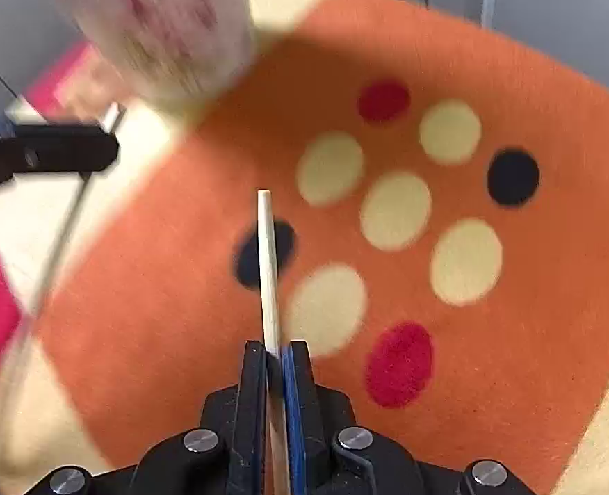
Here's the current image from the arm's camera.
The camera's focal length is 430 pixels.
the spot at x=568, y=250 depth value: 7 in
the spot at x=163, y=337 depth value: 8 in
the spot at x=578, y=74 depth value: 9 in
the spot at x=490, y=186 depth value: 8 in
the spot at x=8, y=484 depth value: 7 in
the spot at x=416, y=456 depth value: 6 in
